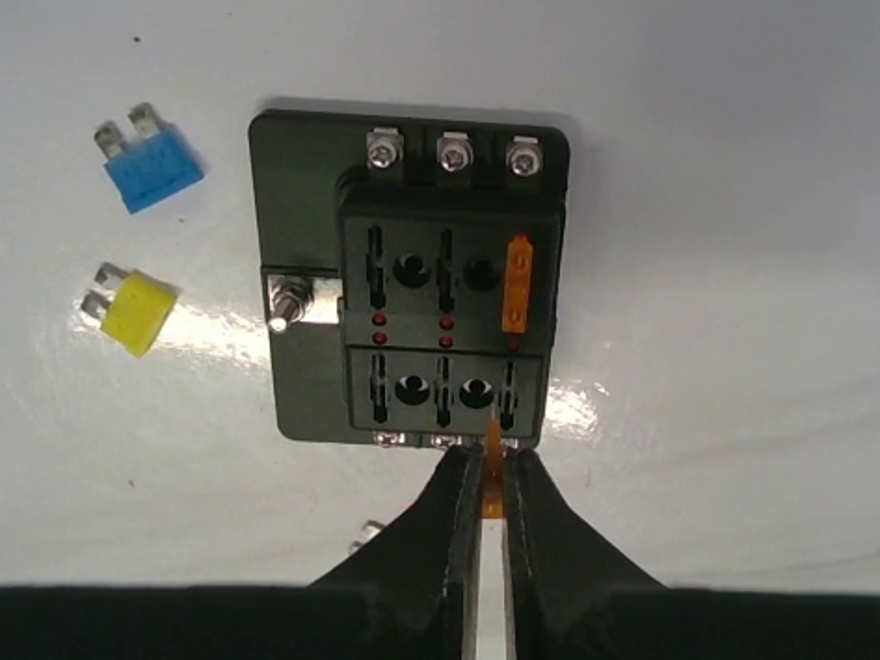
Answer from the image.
The width across the yellow fuse seen at (131, 303) works out to 20 millimeters.
The camera sees the blue fuse seen at (155, 166) at a depth of 163 millimeters.
The camera is separated from the yellow fuse seen at (131, 303) by 180 millimeters.
